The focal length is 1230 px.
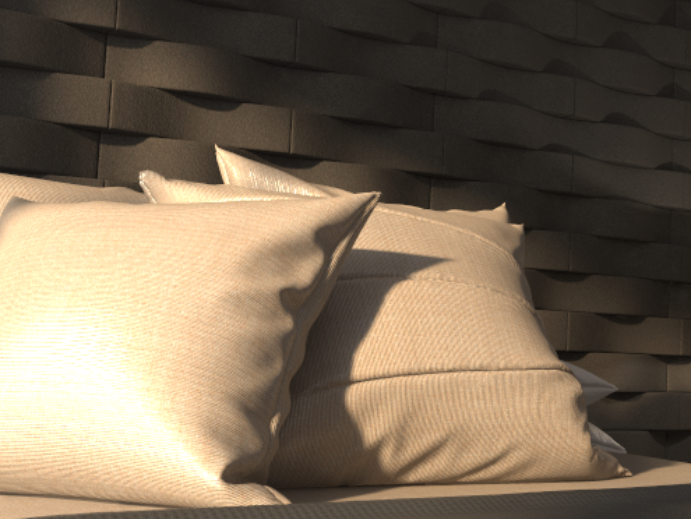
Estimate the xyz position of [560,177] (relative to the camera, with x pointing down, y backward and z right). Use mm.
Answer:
(-205, -3048, 541)

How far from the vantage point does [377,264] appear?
5.42 feet

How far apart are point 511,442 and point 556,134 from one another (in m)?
1.62

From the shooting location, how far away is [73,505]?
133 centimetres

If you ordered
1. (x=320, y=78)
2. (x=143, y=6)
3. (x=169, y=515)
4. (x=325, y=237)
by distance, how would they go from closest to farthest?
(x=169, y=515)
(x=325, y=237)
(x=143, y=6)
(x=320, y=78)

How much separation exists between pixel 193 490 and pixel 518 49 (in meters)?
1.95

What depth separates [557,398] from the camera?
1.64 meters

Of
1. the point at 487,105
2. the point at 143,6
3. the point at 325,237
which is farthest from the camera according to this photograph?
the point at 487,105

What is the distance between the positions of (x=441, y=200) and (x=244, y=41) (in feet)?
2.00

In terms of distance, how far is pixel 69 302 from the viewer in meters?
1.39

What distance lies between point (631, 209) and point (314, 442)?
1870mm

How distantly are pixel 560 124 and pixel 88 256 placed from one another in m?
1.89

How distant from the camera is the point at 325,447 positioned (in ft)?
4.94

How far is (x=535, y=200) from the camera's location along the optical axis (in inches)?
119

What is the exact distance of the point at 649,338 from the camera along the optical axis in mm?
3204

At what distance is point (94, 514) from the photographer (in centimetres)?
105

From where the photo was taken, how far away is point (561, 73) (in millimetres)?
3111

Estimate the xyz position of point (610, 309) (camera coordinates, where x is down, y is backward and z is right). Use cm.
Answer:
(13, -312, 68)

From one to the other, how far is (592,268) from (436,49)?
0.71 meters

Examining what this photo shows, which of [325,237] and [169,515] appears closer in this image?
[169,515]

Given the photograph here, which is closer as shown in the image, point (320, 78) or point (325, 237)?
point (325, 237)

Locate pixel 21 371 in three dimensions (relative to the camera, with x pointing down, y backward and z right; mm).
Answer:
(119, -1357, -343)

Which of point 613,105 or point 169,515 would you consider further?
point 613,105
